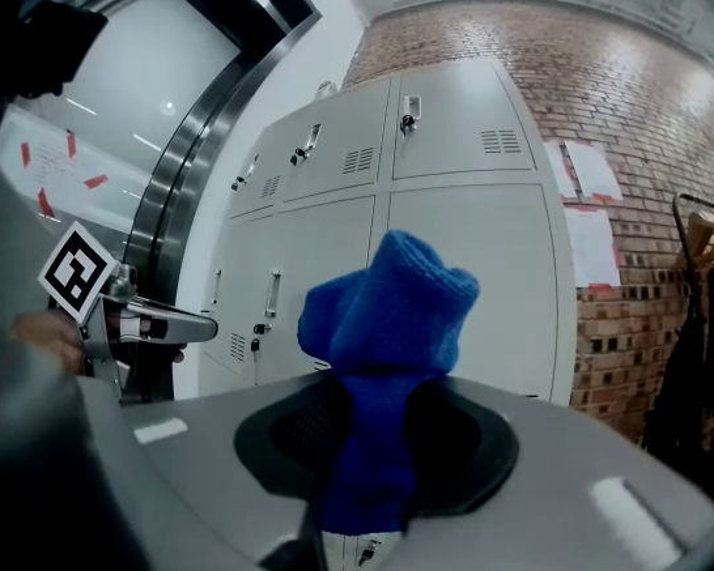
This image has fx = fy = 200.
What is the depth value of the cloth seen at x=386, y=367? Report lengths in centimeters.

About 8.0 cm.

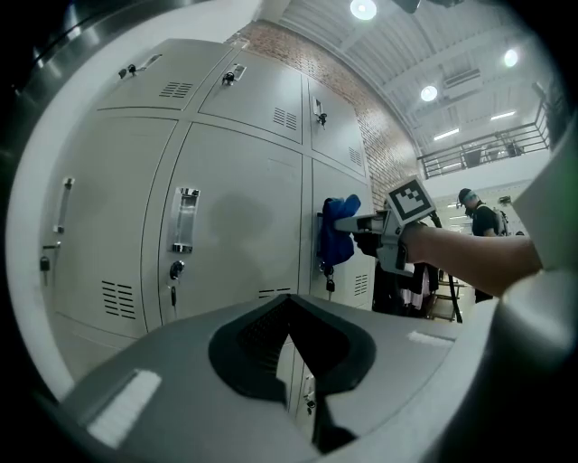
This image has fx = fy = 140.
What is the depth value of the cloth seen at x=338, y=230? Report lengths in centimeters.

About 28.0 cm.

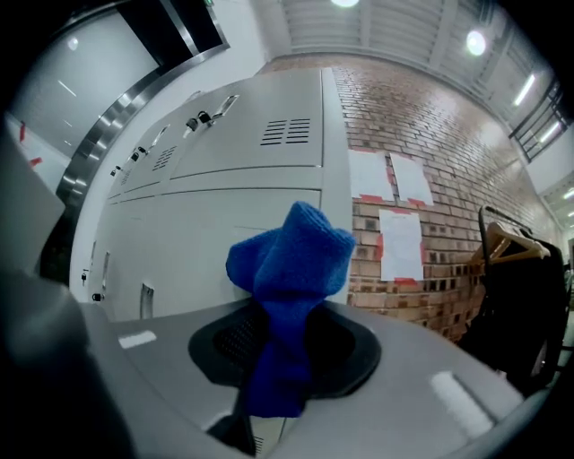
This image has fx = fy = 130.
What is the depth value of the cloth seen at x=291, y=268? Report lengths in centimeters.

About 7.4 cm.

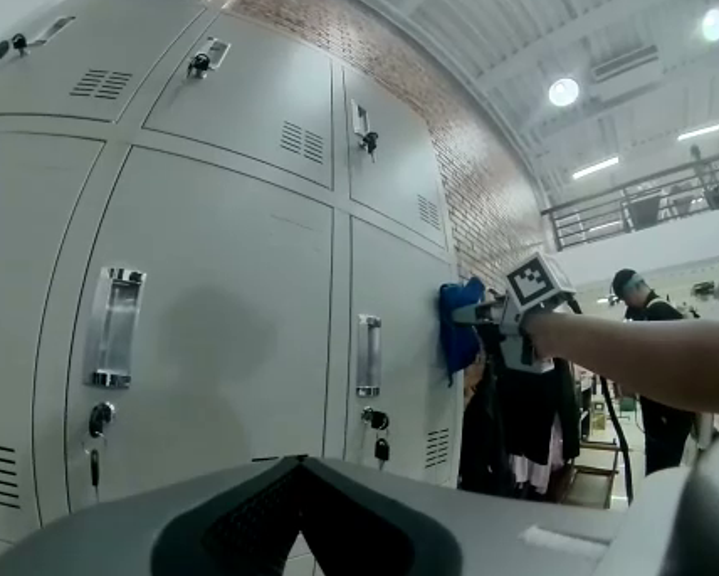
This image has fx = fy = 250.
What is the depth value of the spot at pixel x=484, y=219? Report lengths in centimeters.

About 267.7 cm.

